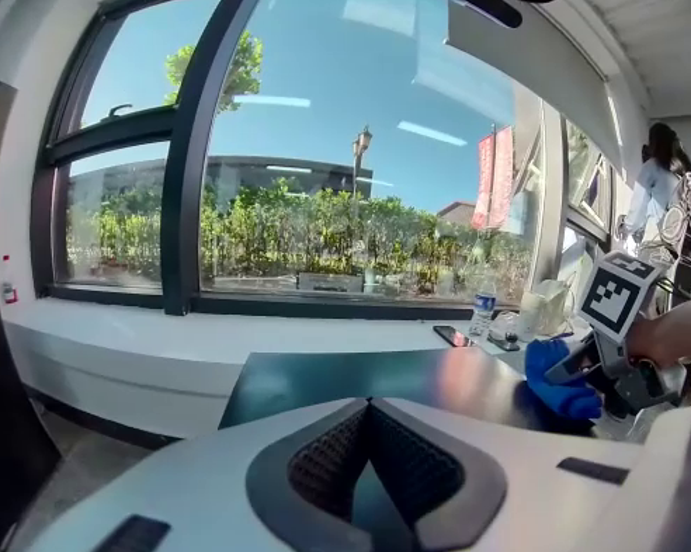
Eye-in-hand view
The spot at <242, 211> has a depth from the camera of 726 mm.
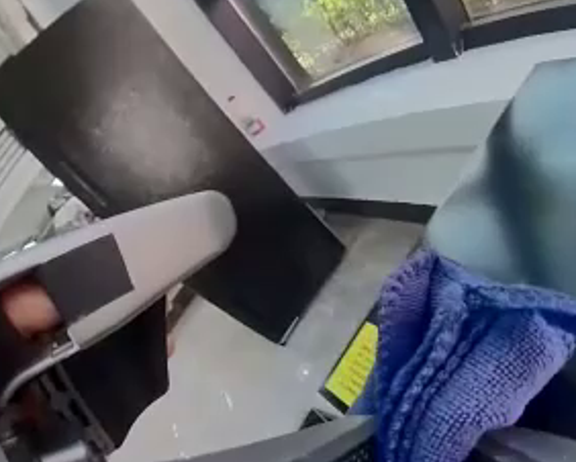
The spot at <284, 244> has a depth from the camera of 1008 mm.
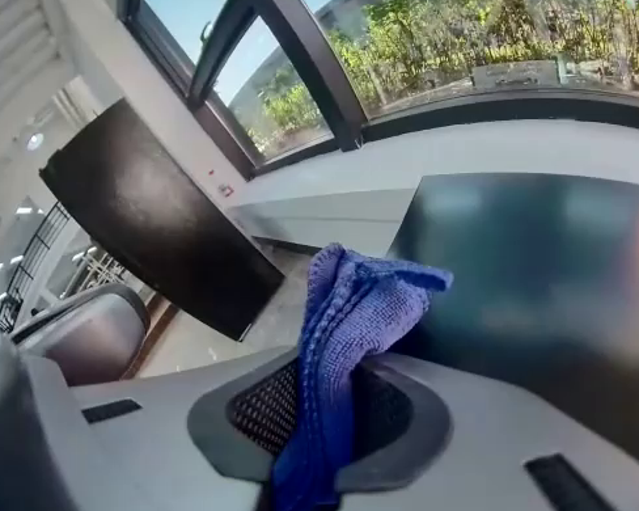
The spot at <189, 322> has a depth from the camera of 1374 mm.
